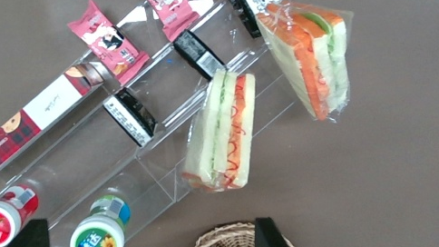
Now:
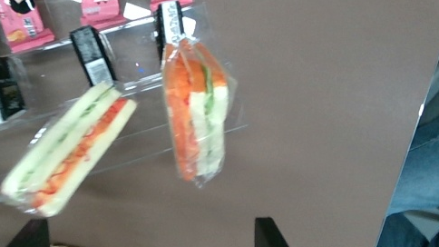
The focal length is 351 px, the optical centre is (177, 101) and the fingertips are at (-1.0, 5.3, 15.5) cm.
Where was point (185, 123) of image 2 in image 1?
[313, 69]
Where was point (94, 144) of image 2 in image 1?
[243, 119]
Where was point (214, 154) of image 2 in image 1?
[341, 87]
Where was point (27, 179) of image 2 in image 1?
[213, 165]
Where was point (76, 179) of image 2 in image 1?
[246, 151]
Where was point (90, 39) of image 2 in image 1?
[191, 40]
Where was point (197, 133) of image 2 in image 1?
[324, 74]
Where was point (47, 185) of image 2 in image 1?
[230, 164]
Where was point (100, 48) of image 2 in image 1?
[201, 44]
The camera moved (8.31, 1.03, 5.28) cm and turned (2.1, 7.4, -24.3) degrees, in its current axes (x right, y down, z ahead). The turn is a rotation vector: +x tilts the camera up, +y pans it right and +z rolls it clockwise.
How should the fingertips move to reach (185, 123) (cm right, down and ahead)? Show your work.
Same point in image 1: (313, 69)
Lens distortion: small
Without the rotation = (313, 69) rotated by (-2.1, -7.4, 24.3) degrees = (263, 130)
Disparity in x = 263 - 185 = 78 px
Pixels from centre = 263 - 177 = 86 px
Depth = (focal length × move right - pixels from centre × move ahead) / disparity = (351 × 8.31 - 86 × 5.28) / 78 = (2916.81 - 454.08) / 78 = 2462.73 / 78 = 31.6 cm
Right of the camera = (x - centre x) × depth / focal length = (185 - 177) × 31.6 / 351 = 0.7 cm
Down from the camera = (y - centre y) × depth / focal length = (123 - 101) × 31.6 / 351 = 2.0 cm
From the fingertips = (right, down, depth) - fingertips = (0.7, 2.0, 31.6) - (-1.0, 5.3, 15.5) = (1.7, -3.3, 16.1) cm
Between the fingers? no
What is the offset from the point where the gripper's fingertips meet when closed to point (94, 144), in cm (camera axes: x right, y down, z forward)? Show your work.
Same point in image 1: (243, 119)
Lens distortion: small
Without the rotation = (243, 119) rotated by (-2.1, -7.4, 24.3) degrees = (183, 147)
Disparity in x = 183 - 94 = 89 px
Pixels from centre = 183 - 177 = 6 px
Depth = (focal length × move right - pixels from centre × move ahead) / disparity = (351 × 8.31 - 6 × 5.28) / 89 = (2916.81 - 31.68) / 89 = 2885.13 / 89 = 32.4 cm
Right of the camera = (x - centre x) × depth / focal length = (94 - 177) × 32.4 / 351 = -7.7 cm
Down from the camera = (y - centre y) × depth / focal length = (144 - 101) × 32.4 / 351 = 4.0 cm
From the fingertips = (right, down, depth) - fingertips = (-7.7, 4.0, 32.4) - (-1.0, 5.3, 15.5) = (-6.7, -1.3, 16.9) cm
Between the fingers? no
